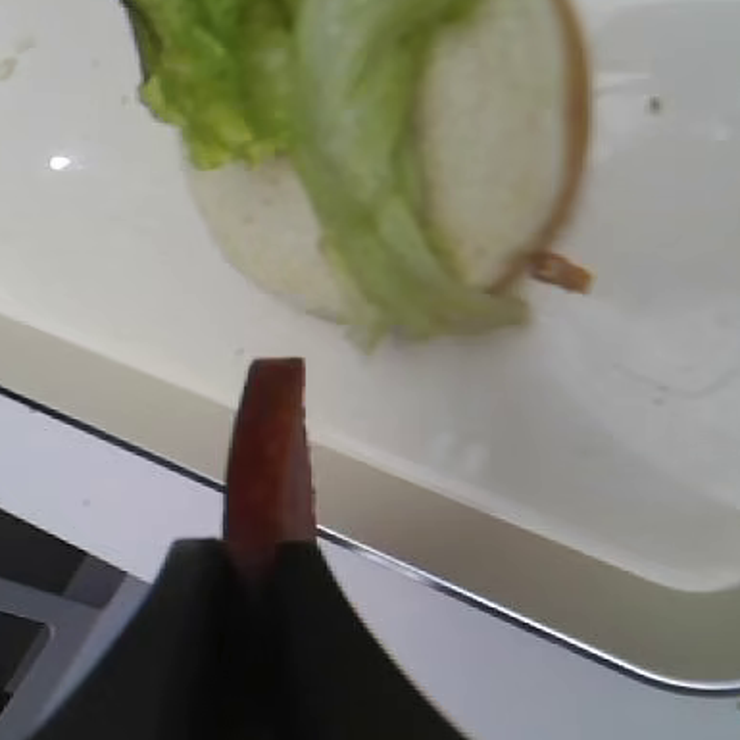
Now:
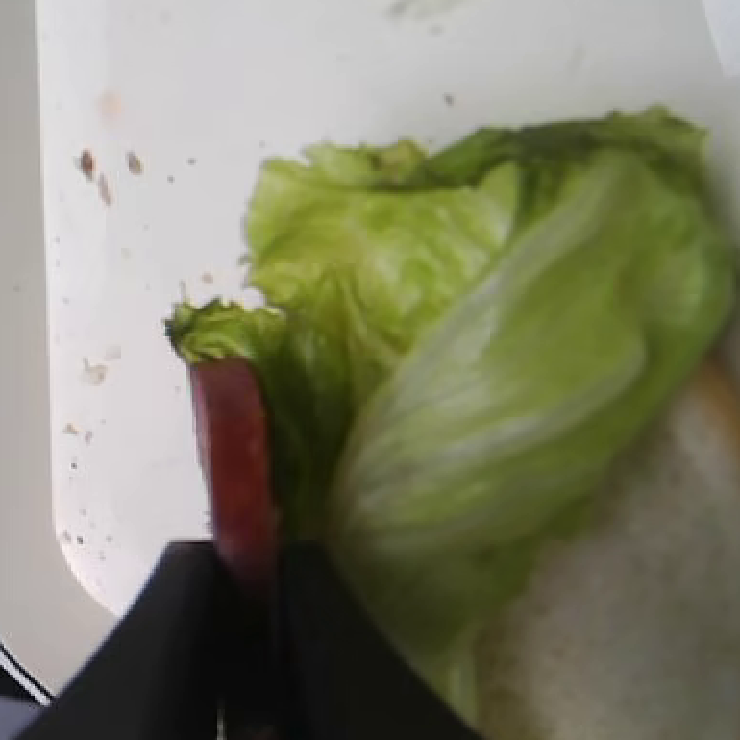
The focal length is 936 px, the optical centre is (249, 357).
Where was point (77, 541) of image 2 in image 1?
out of view
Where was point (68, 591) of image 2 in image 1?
out of view
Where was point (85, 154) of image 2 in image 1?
out of view
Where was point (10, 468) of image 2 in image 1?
out of view
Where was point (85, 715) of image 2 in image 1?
on the gripper
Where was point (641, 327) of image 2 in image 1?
out of view
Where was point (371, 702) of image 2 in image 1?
on the gripper
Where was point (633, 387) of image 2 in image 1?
out of view
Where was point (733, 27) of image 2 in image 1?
out of view
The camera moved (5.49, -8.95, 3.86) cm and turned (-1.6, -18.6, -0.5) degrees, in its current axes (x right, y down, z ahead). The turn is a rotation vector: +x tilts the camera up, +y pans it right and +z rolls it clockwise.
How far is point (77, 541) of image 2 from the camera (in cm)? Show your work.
In image 1: out of view, so can't triangulate
Estimated depth ≈ 25.2 cm
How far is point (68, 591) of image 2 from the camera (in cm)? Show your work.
In image 1: out of view, so can't triangulate
Estimated depth ≈ 25.6 cm
